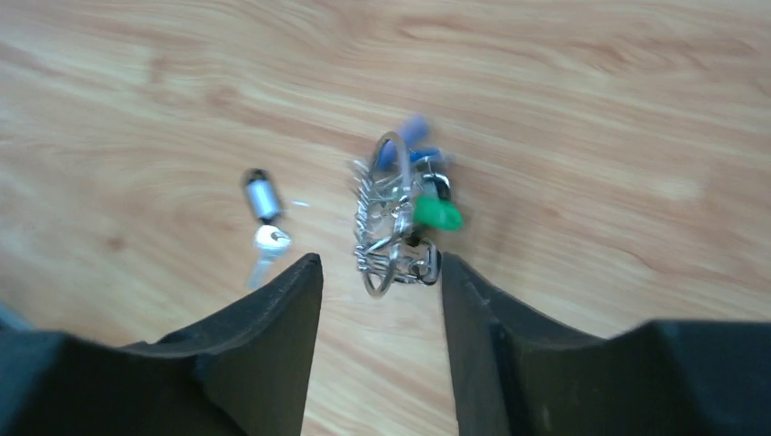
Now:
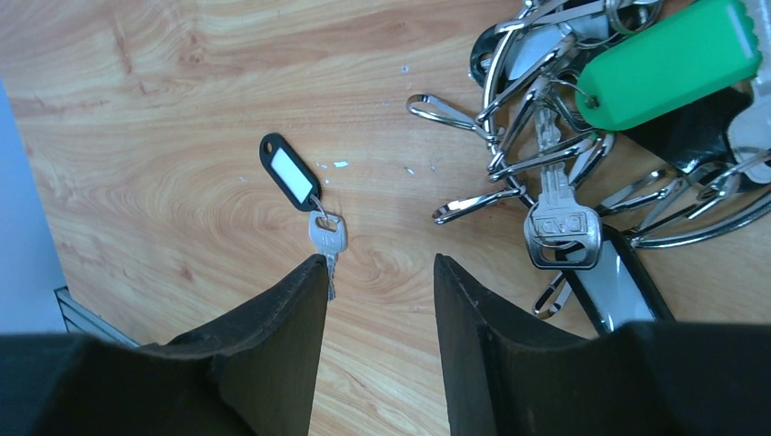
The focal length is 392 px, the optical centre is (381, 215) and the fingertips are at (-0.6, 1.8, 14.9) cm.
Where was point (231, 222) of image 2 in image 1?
[190, 214]
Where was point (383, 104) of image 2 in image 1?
[341, 180]
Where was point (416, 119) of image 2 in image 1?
[357, 195]
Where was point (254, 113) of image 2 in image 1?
[251, 151]
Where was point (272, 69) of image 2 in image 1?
[278, 133]
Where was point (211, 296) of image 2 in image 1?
[135, 268]
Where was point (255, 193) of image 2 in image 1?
[225, 201]
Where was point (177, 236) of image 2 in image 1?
[124, 211]
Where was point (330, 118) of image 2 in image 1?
[304, 175]
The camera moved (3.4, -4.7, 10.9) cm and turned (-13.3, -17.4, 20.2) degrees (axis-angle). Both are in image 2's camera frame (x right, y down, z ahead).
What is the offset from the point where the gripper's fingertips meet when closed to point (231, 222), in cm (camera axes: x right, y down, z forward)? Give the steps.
Same point in image 1: (190, 214)
Lens distortion: small
With the camera's turn undone = (190, 214) rotated by (13.3, 17.4, -20.2) degrees = (314, 169)
Disparity in x = 314 - 231 = 83 px
Pixels from centre = 314 - 381 = -67 px
Depth = (focal length * move right - pixels from centre * move ahead) / disparity = (392 * 3.4 - (-67) * 10.9) / 83 = (1332.8 - (-730.3)) / 83 = 2063.1 / 83 = 24.9 cm
Right of the camera = (x - centre x) * depth / focal length = (231 - 381) * 24.9 / 392 = -9.5 cm
Down from the camera = (y - centre y) * depth / focal length = (222 - 215) * 24.9 / 392 = 0.4 cm
Offset = (right, down, depth) - fingertips = (-9.5, 0.4, 24.9) - (-0.6, 1.8, 14.9) = (-8.9, -1.4, 10.0) cm
Between the fingers? no
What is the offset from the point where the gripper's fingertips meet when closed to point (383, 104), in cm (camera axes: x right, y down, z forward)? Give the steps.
Same point in image 1: (341, 180)
Lens distortion: small
With the camera's turn undone = (341, 180) rotated by (13.3, 17.4, -20.2) degrees = (433, 81)
Disparity in x = 433 - 383 = 50 px
Pixels from centre = 433 - 381 = 52 px
Depth = (focal length * move right - pixels from centre * move ahead) / disparity = (392 * 3.4 - 52 * 10.9) / 50 = (1332.8 - 566.8) / 50 = 766 / 50 = 15.3 cm
Right of the camera = (x - centre x) * depth / focal length = (383 - 381) * 15.3 / 392 = 0.1 cm
Down from the camera = (y - centre y) * depth / focal length = (104 - 215) * 15.3 / 392 = -4.3 cm
Offset = (right, down, depth) - fingertips = (0.1, -4.3, 15.3) - (-0.6, 1.8, 14.9) = (0.7, -6.1, 0.4) cm
Between the fingers? no
